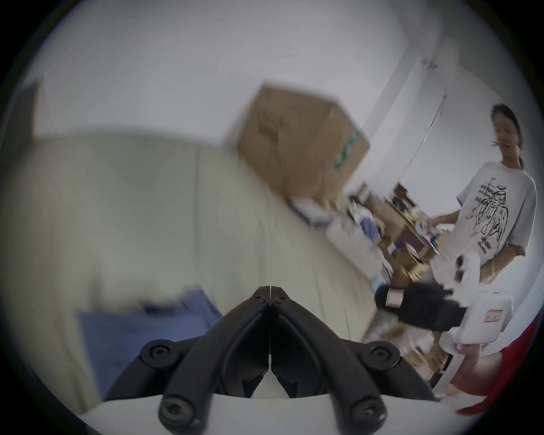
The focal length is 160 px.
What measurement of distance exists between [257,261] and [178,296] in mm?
211

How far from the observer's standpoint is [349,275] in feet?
1.754

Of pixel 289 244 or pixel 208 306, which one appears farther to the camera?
pixel 289 244

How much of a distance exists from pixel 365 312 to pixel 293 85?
54.46 inches

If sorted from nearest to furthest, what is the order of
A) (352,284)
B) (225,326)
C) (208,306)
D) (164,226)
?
(225,326) → (208,306) → (164,226) → (352,284)

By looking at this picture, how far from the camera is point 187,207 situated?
0.419m

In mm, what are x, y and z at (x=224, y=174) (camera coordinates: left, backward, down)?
(225, -717, -205)

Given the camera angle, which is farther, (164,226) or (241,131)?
(241,131)

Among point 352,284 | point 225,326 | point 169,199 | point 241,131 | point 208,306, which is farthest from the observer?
point 241,131

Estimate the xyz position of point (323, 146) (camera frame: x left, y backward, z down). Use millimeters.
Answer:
(-230, -647, -317)

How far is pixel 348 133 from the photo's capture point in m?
0.664

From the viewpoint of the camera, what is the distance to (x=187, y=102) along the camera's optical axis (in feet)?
2.209

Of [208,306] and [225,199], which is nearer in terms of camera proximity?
[208,306]

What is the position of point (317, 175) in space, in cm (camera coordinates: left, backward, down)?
(-22.2, -75.8, -21.0)

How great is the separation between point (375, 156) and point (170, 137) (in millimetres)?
2634

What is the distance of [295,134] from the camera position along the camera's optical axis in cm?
67.1

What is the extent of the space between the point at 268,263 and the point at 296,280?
3.43 inches

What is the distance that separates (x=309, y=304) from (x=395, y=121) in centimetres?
283.5

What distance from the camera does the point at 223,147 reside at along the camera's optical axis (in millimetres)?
1012

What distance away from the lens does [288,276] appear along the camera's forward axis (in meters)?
0.400

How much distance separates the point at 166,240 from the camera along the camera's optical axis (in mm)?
303

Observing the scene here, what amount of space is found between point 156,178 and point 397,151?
3290mm

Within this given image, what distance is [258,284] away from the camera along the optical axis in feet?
1.108
